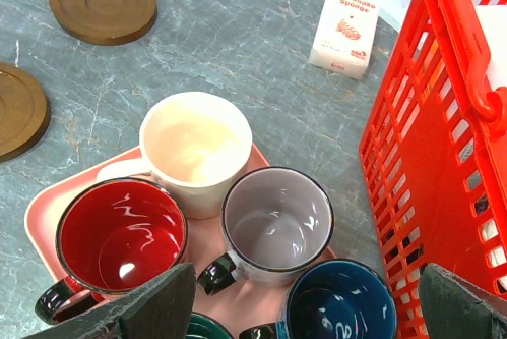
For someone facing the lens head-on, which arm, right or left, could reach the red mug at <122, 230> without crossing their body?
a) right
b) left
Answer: a
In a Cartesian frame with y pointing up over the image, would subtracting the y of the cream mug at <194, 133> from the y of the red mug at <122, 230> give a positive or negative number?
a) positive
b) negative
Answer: b
